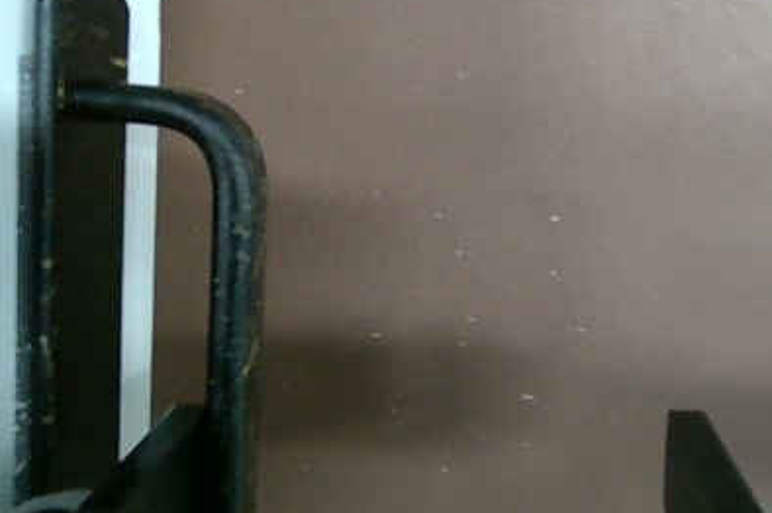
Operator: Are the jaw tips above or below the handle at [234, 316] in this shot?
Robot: below
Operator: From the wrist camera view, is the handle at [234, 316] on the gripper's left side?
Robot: yep
